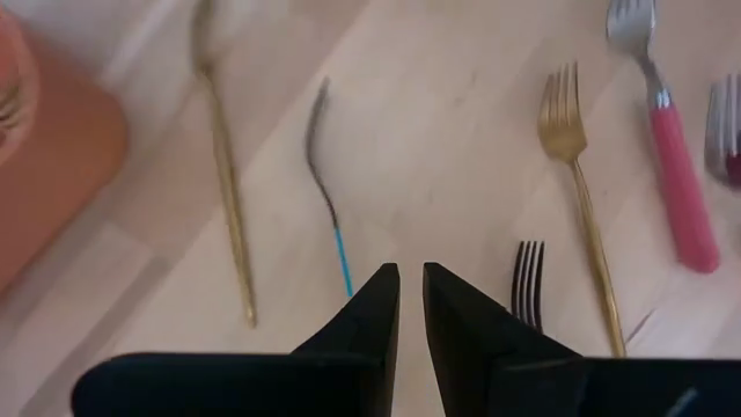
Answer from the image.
forward distance from the gripper tips along the gripper's pointing direction to the gold handle @ column 598, row 262 = 98 mm
the gold utensil @ column 220, row 123 distance from fingertips = 152 mm
L/R offset from the jaws to the gold handle @ column 598, row 262 = right by 120 mm
axial distance tip to the gold fork @ column 562, row 133 = 115 mm
the gold fork @ column 562, row 133 lateral side vs the fingertips = right
